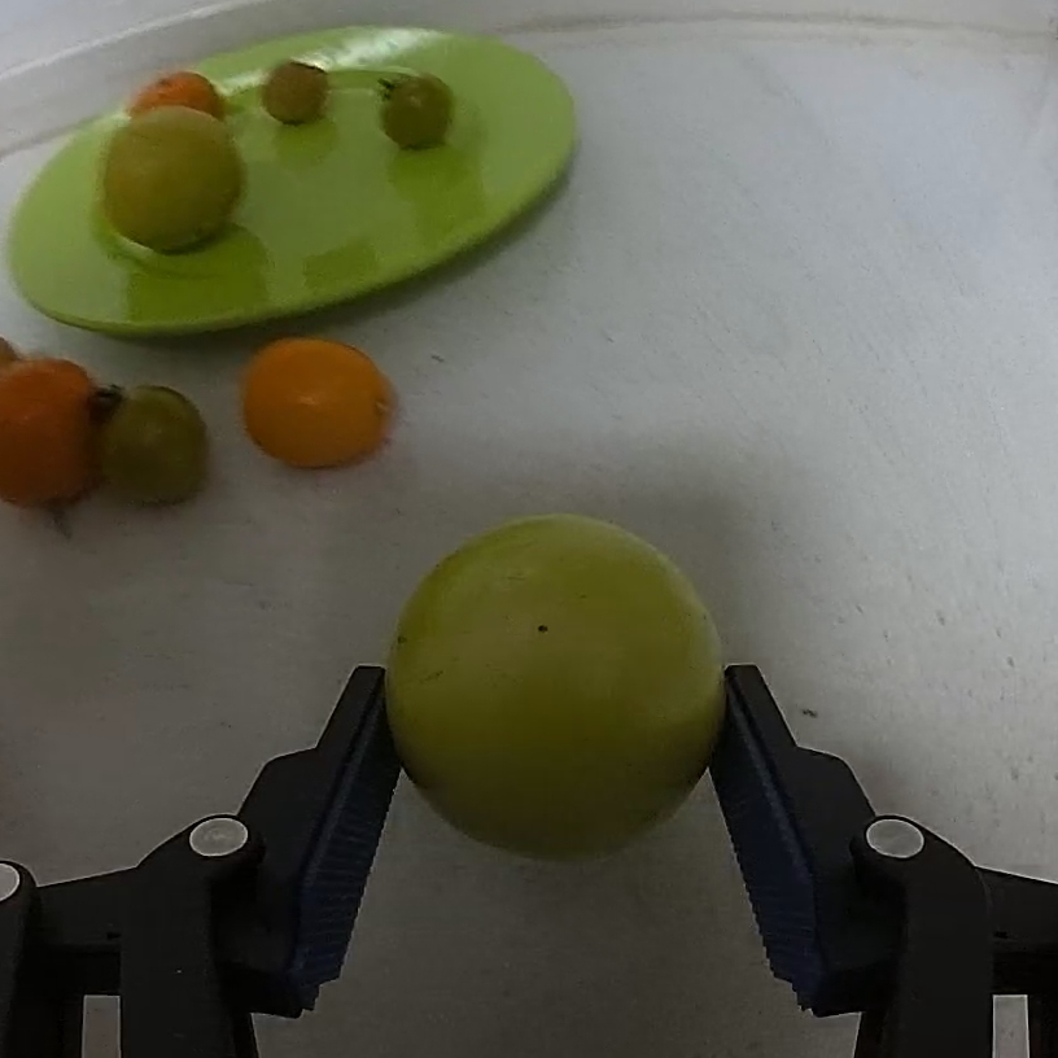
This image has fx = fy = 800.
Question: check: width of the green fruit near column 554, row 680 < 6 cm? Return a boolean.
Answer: true

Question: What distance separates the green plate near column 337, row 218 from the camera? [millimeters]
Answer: 261 mm, roughly.

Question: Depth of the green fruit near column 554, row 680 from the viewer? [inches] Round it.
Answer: Estimated at 4 in.

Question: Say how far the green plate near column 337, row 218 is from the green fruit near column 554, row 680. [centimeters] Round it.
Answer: About 21 cm, straight-line.

